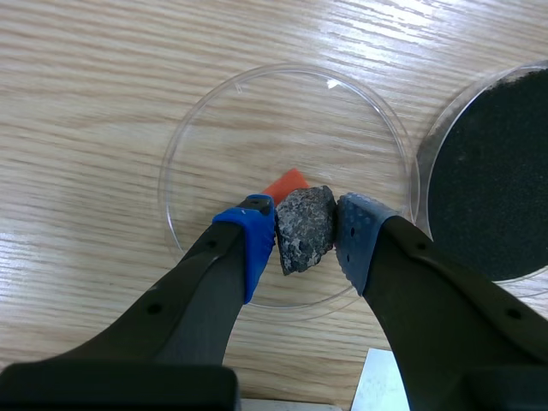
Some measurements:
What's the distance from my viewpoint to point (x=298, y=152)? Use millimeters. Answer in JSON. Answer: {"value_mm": 127}
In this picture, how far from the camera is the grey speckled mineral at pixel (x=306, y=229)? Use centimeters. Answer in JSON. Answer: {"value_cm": 13.3}
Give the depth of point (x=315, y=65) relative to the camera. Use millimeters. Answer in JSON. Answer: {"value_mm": 120}
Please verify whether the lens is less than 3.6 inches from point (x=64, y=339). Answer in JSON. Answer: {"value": false}
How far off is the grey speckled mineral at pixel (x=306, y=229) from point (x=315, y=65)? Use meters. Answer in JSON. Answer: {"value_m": 0.061}
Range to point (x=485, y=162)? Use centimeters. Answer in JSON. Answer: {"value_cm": 13.1}
